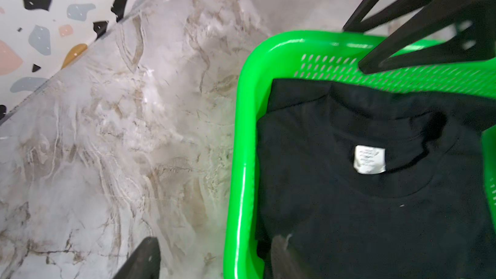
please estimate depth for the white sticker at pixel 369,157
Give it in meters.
roughly 0.237 meters
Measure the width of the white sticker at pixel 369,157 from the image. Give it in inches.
roughly 1.4 inches
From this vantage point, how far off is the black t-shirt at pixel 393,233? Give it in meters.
roughly 0.215 meters
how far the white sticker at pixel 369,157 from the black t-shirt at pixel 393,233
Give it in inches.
roughly 3.0 inches
